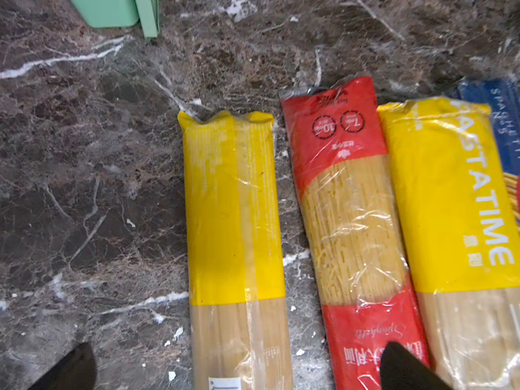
Reading the image line by line, starting at the top like a page of text, which of the yellow-ended pack seen at 464,244 or the yellow pack seen at 438,131 comes later? -> the yellow-ended pack
Which direction in the picture, left or right, would the yellow-ended pack seen at 464,244 travel if it were pushed directly toward the gripper? -> left
Relative to the gripper in the camera image, which side does the yellow-ended pack seen at 464,244 leave unoccupied, right or left? -> left
